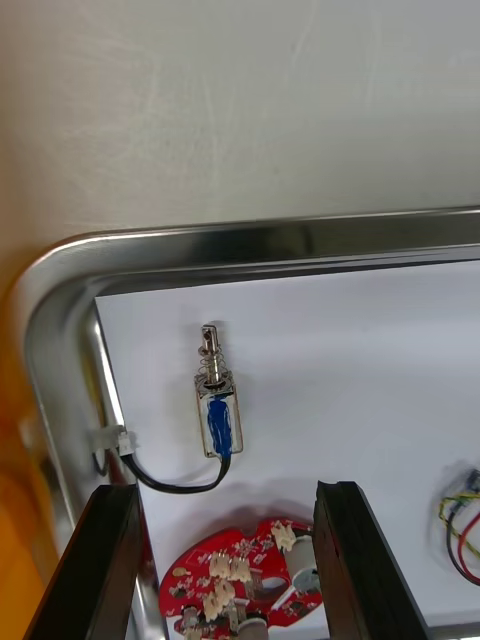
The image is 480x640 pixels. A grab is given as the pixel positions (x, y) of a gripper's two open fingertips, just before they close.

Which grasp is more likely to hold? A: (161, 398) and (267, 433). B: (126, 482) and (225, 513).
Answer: A

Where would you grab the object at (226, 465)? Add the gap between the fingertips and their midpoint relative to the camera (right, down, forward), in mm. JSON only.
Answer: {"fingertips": [[173, 416], [266, 409]], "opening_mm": 38, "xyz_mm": [-4, 41, 159]}

